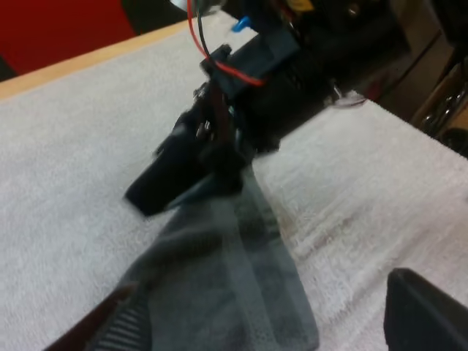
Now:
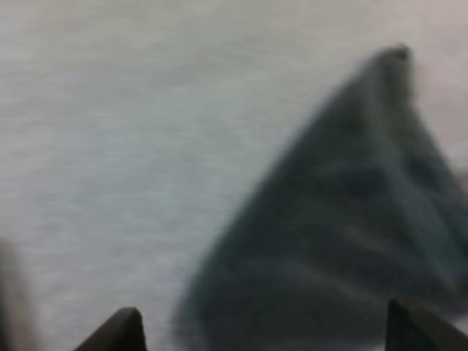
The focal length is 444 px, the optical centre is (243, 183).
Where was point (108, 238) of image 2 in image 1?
out of view
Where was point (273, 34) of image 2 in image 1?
hidden
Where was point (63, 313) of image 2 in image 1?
out of view
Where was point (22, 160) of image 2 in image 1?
out of view
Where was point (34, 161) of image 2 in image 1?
out of view
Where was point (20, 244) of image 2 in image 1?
out of view
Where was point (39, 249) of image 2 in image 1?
out of view
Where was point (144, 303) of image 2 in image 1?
out of view
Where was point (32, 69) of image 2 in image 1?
out of view
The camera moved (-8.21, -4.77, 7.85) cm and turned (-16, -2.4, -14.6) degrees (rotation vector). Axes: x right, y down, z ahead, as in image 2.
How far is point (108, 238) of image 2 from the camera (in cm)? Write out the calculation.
Same point in image 1: out of view, so can't triangulate
Depth: about 32.4 cm
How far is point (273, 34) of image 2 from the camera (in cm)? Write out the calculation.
Same point in image 1: hidden, so can't triangulate
Depth: about 43.8 cm
